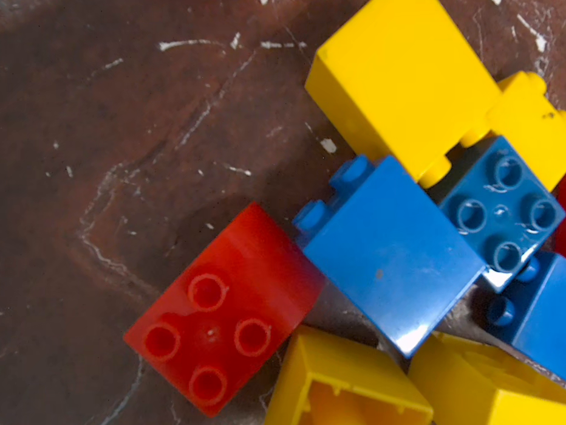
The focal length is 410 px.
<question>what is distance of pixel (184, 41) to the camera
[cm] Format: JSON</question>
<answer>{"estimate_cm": 12.8}</answer>
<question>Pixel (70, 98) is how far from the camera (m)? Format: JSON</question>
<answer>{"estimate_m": 0.127}</answer>
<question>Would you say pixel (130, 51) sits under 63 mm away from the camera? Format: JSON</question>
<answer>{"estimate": false}</answer>
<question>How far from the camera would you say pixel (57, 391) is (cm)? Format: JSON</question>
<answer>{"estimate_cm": 12.9}</answer>
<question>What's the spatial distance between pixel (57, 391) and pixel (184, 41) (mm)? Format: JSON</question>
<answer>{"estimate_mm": 104}</answer>
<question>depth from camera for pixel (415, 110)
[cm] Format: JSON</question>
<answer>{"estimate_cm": 10.0}</answer>
